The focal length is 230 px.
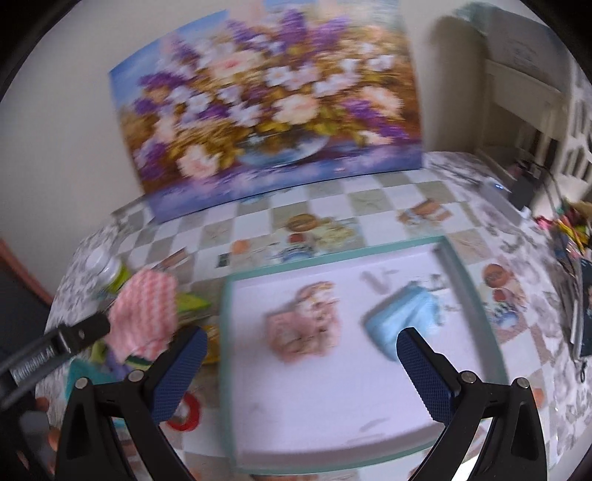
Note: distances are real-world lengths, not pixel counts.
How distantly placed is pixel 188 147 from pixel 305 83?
240mm

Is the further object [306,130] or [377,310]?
[306,130]

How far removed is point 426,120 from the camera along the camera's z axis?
39.9 centimetres

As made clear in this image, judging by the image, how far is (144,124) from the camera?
30.4 cm

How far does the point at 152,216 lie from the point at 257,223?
305 millimetres

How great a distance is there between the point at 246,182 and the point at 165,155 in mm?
179

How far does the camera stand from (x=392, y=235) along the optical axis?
0.31m

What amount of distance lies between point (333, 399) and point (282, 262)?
0.19m

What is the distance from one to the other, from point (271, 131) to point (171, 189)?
23.1 centimetres

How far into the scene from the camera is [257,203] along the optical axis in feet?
1.32

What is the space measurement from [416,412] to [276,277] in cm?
22.8

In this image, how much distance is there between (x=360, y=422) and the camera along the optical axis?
0.577 ft

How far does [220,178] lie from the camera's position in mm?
392

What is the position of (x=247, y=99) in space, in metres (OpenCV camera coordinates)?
(-0.090, -0.276, 0.310)

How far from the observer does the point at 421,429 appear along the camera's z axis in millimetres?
155

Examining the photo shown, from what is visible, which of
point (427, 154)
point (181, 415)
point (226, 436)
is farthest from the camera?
point (427, 154)

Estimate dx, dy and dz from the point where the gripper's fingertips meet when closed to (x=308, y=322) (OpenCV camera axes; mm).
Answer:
(7, 25, 91)

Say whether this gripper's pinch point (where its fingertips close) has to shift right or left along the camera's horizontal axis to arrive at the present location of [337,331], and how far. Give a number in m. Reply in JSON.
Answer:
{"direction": "right", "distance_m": 0.036}

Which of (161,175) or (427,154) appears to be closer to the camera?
(161,175)

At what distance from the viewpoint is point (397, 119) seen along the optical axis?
0.34 metres

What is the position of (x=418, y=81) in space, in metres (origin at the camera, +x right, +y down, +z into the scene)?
(0.261, -0.394, 0.332)

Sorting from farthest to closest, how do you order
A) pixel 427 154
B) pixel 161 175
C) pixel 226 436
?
pixel 427 154
pixel 161 175
pixel 226 436

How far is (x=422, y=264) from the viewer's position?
10.55 inches

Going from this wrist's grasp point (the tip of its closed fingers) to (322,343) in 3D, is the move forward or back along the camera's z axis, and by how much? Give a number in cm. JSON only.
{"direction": "forward", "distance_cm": 8.6}

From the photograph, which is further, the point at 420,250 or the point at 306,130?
the point at 306,130

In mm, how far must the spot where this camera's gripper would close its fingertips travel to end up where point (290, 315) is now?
105

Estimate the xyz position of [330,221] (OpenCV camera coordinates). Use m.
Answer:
(0.046, -0.059, 0.340)
